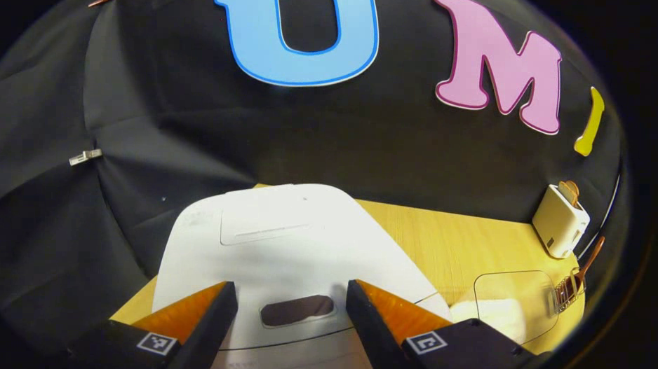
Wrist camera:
Of the spot at pixel <140, 213> and the spot at pixel <323, 101>, the one farther from the camera is the spot at pixel <140, 213>.
The depth at the spot at pixel <276, 124> is 0.47 m.
The depth of the spot at pixel <468, 112> is 0.37 m.
Along the optical axis, the spot at pixel <109, 141> is offset behind the spot at pixel <137, 302> by 0.17 m.
The spot at pixel <276, 124> lies at a distance from the spot at pixel <140, 213> of about 0.56 m.
Looking through the camera, the spot at pixel <243, 150> is about 0.54 m away.
